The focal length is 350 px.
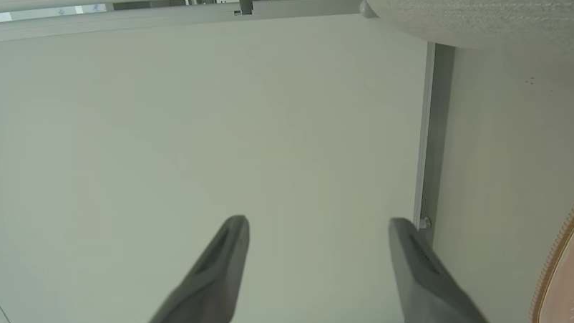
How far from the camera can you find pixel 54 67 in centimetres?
76.2

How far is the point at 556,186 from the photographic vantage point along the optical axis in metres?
0.560

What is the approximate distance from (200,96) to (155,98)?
0.319ft

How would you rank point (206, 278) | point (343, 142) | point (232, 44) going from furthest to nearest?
1. point (343, 142)
2. point (232, 44)
3. point (206, 278)

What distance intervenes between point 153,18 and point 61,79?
23.4 centimetres

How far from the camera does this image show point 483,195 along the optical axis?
75.8 centimetres

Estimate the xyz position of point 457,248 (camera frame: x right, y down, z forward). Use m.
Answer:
(0.452, 0.229, 0.884)

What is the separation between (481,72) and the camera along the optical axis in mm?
734

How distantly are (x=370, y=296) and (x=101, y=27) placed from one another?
3.214 feet

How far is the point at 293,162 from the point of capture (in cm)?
87.7

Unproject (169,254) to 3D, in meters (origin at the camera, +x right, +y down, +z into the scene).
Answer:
(-0.312, 0.250, 0.929)

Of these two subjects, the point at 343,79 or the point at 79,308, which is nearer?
the point at 343,79

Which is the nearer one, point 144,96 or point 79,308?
point 144,96

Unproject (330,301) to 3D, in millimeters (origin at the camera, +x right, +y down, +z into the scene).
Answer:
(133, 429, 1031)

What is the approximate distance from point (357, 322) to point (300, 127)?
668 millimetres

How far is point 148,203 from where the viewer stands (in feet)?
2.880

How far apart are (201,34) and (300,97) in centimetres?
24.7

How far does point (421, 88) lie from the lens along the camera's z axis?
2.761 feet

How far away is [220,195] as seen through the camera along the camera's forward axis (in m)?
0.888

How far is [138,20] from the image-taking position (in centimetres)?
74.9

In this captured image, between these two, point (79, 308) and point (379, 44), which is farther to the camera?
point (79, 308)

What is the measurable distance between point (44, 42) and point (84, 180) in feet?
0.992

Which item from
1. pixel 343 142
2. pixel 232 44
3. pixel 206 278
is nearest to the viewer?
pixel 206 278
